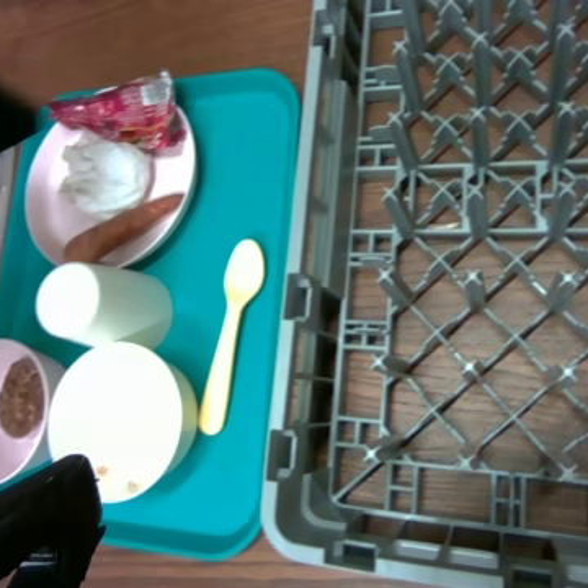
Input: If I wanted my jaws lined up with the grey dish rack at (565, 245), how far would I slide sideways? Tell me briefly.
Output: Maybe 15.2 cm to the right.
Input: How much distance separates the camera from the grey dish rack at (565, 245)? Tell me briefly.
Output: It's 37.3 cm away.
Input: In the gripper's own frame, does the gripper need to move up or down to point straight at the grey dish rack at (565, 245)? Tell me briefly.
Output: Move the gripper down.
